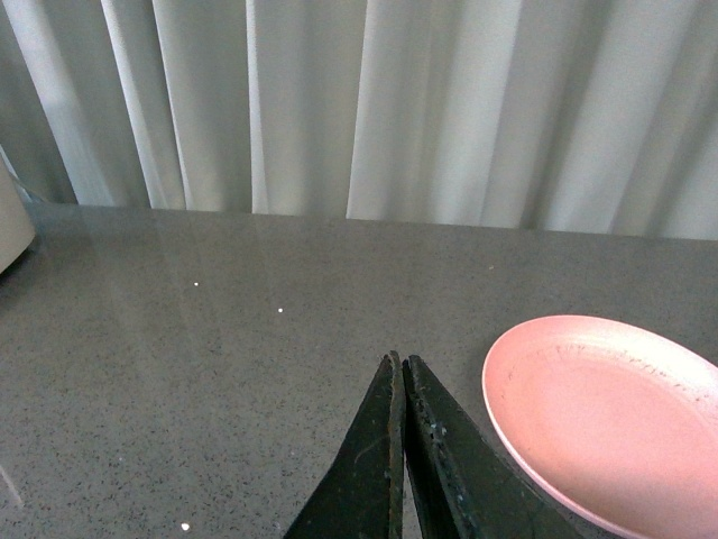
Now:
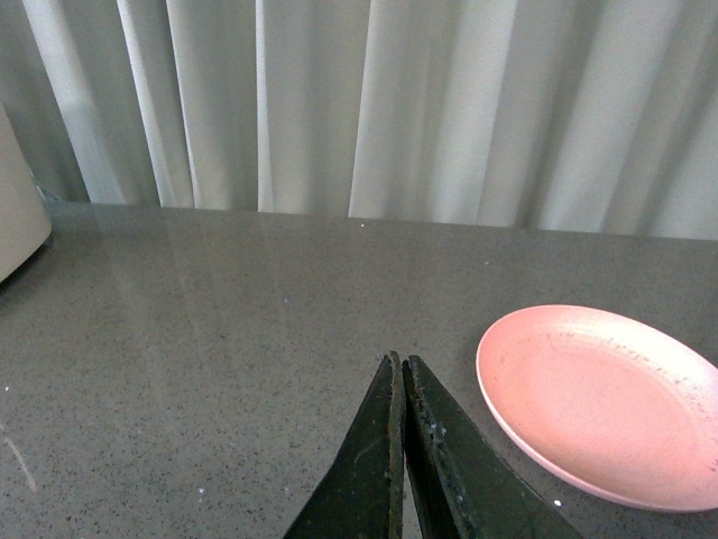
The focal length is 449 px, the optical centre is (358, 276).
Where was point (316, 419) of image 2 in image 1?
[311, 443]
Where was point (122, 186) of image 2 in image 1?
[111, 187]
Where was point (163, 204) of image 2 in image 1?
[153, 206]
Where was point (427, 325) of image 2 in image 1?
[429, 336]
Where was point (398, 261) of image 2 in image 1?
[398, 266]
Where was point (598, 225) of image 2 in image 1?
[607, 226]
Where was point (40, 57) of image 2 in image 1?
[21, 53]
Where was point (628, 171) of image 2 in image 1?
[639, 169]
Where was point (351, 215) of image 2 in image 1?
[349, 216]
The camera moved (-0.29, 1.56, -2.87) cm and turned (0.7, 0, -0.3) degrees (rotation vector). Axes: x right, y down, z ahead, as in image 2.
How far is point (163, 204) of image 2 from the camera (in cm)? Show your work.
In image 1: (153, 206)
Lens distortion: small
Without the rotation = (153, 206) rotated by (-0.7, 0, 0.3) degrees = (154, 211)
Parallax in x = 154 - 163 = -9 px, too small to triangulate
Depth ≈ 78.6 cm
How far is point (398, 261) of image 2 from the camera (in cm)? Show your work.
In image 1: (398, 266)
Lens distortion: small
Without the rotation = (398, 266) rotated by (-0.7, 0, 0.3) degrees = (398, 272)
Parallax in y = 272 - 261 = 11 px
Pixels from centre = 272 - 276 = -4 px
Depth = (focal length × move down - pixels from centre × move ahead) / parallax = (449 × 1.56 - (-4) × (-2.87)) / 11 = (700.44 - 11.48) / 11 = 688.96 / 11 = 62.6 cm
